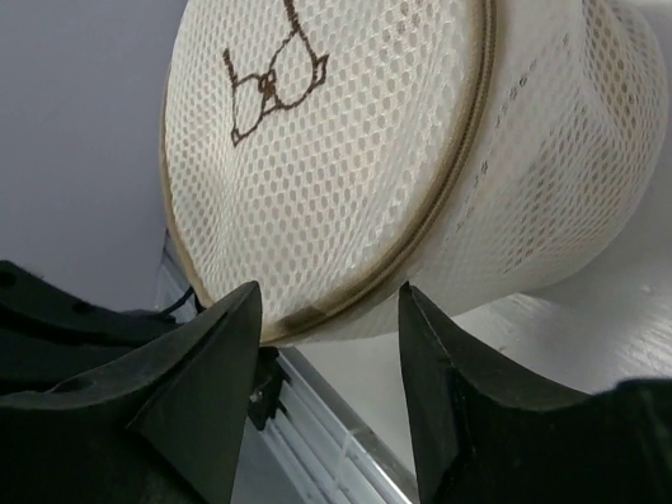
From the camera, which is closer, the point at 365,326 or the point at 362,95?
the point at 362,95

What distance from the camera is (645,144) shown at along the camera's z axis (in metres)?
0.193

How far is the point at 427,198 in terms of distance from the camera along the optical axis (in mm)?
122

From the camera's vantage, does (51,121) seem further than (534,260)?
Yes

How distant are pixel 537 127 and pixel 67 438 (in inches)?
4.96

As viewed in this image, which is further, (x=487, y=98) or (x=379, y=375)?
(x=379, y=375)

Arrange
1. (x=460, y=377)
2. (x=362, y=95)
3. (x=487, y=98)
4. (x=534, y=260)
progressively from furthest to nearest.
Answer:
(x=534, y=260) > (x=362, y=95) > (x=487, y=98) > (x=460, y=377)

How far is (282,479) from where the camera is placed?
46.0 cm

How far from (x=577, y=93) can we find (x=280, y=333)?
113 millimetres

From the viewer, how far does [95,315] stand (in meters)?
0.198

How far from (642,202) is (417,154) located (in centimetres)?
14.2

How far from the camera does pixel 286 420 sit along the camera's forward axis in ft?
1.494

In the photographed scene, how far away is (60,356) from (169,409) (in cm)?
12.8

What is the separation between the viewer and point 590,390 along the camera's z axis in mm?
229

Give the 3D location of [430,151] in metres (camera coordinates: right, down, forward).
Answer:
(0.023, -0.024, 0.120)

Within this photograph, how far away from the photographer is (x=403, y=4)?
0.413 feet

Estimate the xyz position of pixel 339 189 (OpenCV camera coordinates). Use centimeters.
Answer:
(0.1, -1.8, 14.3)

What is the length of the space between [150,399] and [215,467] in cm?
3.8

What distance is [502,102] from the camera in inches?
4.64

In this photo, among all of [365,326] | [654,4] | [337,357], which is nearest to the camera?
[365,326]

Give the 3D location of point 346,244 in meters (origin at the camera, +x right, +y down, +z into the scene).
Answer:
(0.003, -0.002, 0.141)

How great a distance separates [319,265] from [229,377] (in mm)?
48

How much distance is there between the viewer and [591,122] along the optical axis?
14.9cm
